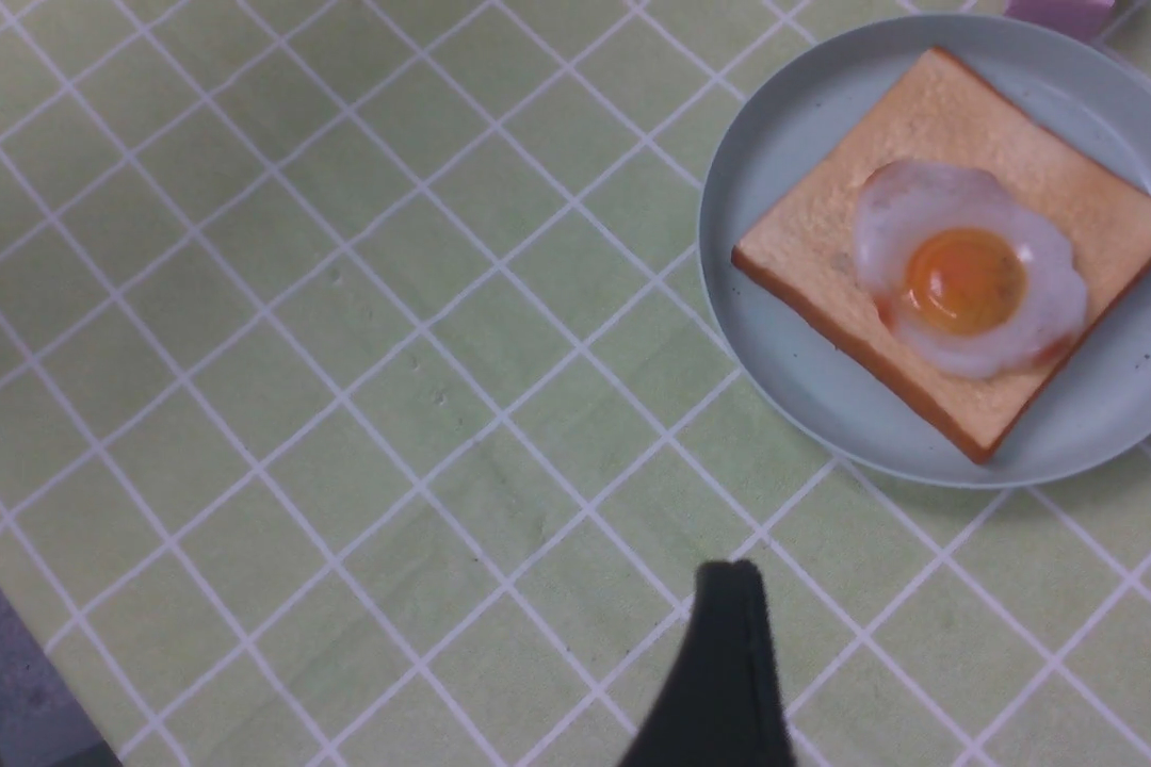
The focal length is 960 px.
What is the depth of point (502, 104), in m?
0.400
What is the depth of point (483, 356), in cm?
36.6
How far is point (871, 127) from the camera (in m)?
0.366
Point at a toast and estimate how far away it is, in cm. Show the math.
Location: (942, 120)
Endpoints: (858, 362), (1048, 131)
Size in the image = sqrt((1048 - 858)^2 + (362 - 131)^2) = 299 px
Real size: about 11.3 cm
Distance from the camera = focal length * real size / size in the image = 960 * 11.3 / 299 = 36.3 cm
